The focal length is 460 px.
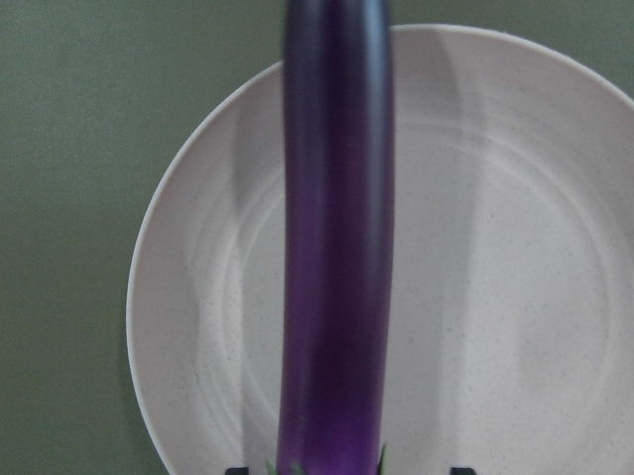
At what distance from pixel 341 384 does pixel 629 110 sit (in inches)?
5.94

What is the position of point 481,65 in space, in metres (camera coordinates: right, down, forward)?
(0.067, -0.071, 0.188)

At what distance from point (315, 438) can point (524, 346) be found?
0.09 m

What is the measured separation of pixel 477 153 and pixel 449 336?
0.262ft

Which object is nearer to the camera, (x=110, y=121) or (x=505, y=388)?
(x=505, y=388)

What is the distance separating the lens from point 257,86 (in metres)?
0.19

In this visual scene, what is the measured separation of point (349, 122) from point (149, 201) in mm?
106

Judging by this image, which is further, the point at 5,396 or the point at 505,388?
the point at 5,396

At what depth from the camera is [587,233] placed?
0.19 meters

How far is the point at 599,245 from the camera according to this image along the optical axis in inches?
7.40

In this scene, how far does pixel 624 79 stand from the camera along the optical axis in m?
0.20

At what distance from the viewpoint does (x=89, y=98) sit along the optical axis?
0.763 ft

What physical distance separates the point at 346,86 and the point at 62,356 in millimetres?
186

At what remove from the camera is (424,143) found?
0.20 m

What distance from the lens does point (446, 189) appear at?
7.90 inches

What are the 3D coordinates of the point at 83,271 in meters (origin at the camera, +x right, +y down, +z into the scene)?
(-0.115, 0.015, 0.227)

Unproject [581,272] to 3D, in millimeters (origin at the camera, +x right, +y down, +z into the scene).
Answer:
(109, 13, 190)

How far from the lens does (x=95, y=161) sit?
23.0 cm

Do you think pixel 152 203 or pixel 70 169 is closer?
pixel 152 203

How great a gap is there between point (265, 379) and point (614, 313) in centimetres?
14.8

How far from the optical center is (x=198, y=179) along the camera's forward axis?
0.20 metres
